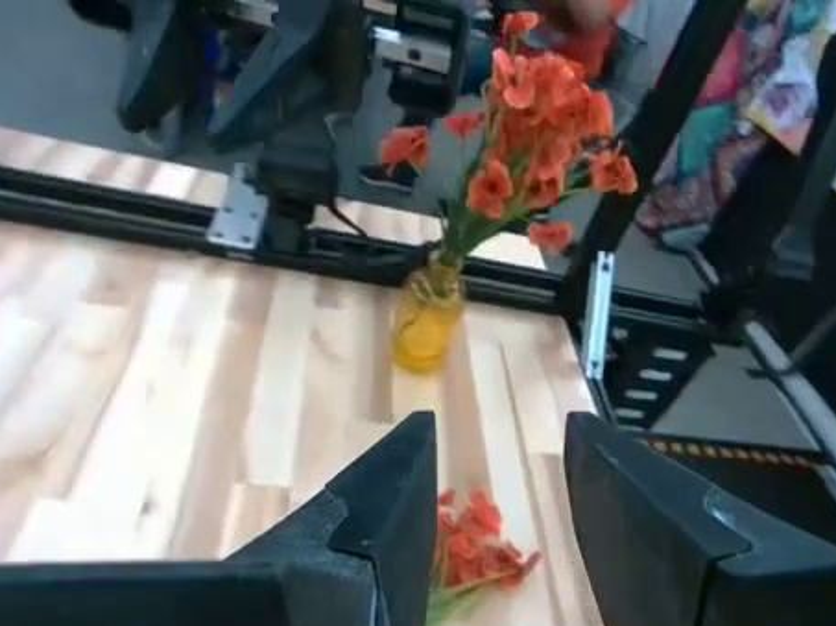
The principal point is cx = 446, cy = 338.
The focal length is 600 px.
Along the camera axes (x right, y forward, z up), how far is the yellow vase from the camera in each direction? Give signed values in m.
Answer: (-0.016, 0.583, 0.039)
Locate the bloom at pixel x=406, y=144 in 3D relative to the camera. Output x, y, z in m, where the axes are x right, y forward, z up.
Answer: (-0.029, 0.422, 0.136)
